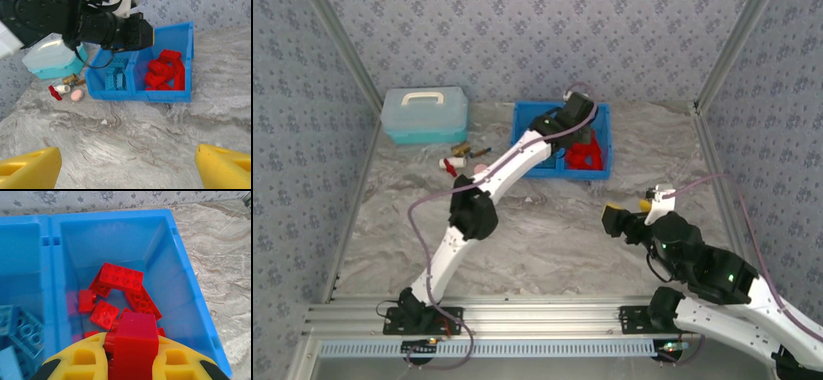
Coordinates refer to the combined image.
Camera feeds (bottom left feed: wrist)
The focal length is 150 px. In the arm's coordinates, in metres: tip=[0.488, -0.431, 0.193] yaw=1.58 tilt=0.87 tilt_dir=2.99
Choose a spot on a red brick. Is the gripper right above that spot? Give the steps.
Red brick: pixel (135, 336)
Going straight down, the gripper lands at: (129, 343)
Offset right in the picture ~ -0.003 m
Offset up in the picture ~ 0.001 m
Picture right, in the arm's axes = (cos(yaw), sin(yaw)) = (cos(1.58), sin(1.58)) = (-0.009, 1.000)
Picture up, in the arm's axes = (-sin(yaw), cos(yaw)) = (-1.000, -0.009)
Move = offset right * picture right + offset up * picture up = -0.003 * (-0.009, 1.000) + 0.001 * (-1.000, -0.009) = (-0.001, -0.003) m
Target = tip + move = (0.488, -0.431) + (-0.001, -0.003) = (0.487, -0.434) m
Distance to move = sqrt((-0.001)**2 + (-0.003)**2) = 0.003 m
Lined up (within 0.02 m)? 0.003 < 0.02, so yes
